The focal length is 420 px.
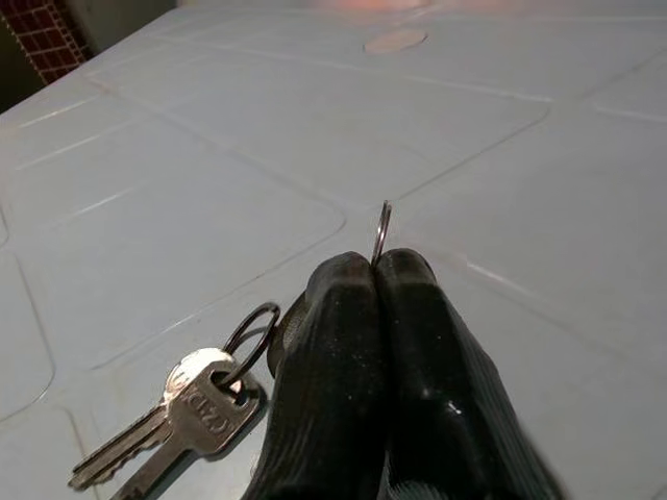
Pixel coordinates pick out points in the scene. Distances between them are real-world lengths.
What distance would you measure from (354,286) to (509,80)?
18.7 cm

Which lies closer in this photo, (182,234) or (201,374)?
(201,374)

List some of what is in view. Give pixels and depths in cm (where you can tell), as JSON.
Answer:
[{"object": "keys", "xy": [177, 422], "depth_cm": 10.5}, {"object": "key ring", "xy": [383, 230]}]

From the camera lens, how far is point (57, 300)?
156 mm

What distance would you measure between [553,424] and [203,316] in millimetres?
99

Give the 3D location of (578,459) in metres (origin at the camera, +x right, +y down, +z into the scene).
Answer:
(0.049, 0.043, 0.083)

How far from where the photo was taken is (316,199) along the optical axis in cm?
16.9

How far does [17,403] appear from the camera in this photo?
12.3 centimetres

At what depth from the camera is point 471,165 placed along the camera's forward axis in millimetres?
165

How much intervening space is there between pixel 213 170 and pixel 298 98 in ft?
0.270

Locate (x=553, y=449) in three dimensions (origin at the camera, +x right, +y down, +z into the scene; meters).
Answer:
(0.045, 0.042, 0.085)

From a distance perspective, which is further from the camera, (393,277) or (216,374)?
(216,374)

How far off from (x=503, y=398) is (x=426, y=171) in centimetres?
11.3

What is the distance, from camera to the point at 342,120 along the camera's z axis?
221 mm

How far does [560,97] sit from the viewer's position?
0.191m

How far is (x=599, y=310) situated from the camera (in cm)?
10.7

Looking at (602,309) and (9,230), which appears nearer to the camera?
(602,309)

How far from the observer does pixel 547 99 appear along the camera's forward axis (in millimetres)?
193
